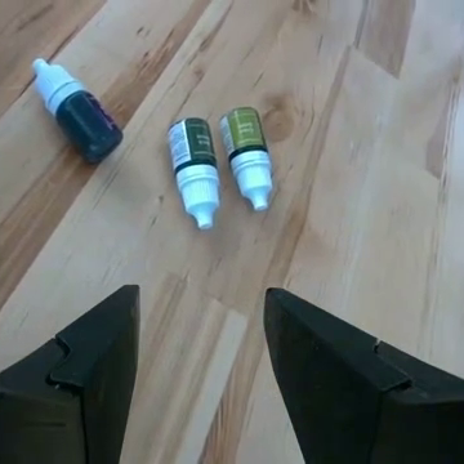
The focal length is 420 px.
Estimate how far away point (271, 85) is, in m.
0.240
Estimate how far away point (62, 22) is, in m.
0.204
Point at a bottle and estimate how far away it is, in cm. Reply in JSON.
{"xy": [87, 124], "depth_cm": 17.1}
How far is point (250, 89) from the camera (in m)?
0.233
